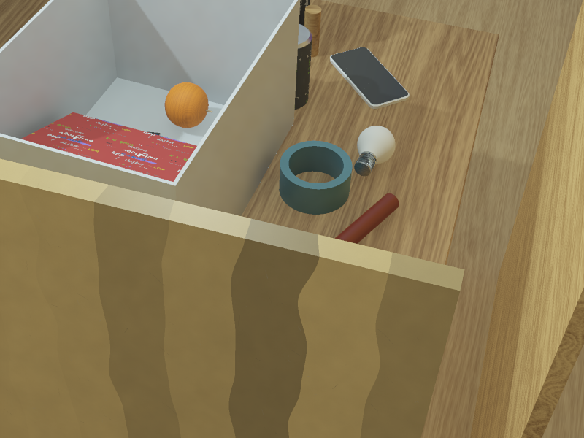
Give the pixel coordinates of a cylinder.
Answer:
(313, 25)

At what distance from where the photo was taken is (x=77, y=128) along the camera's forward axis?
4.017ft

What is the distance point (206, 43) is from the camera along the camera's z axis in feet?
4.348

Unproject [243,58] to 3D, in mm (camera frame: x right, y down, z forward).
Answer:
(-71, -235, 1320)

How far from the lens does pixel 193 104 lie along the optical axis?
1309mm

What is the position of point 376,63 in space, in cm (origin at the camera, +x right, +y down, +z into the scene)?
(13.8, -25.3, 147.8)

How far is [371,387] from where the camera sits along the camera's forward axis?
2.343 ft

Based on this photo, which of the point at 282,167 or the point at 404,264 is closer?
the point at 404,264

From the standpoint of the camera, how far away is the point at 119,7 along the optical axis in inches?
52.60

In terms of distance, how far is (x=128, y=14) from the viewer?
1.338 m

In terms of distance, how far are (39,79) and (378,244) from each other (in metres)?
0.504

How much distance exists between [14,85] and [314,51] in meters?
0.526

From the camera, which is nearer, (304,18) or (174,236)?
(174,236)

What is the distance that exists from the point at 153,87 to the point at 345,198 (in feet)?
1.247

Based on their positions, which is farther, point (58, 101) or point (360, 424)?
point (58, 101)

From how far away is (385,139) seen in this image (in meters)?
1.282

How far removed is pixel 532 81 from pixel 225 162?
1599 millimetres

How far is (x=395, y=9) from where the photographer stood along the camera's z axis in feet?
8.897
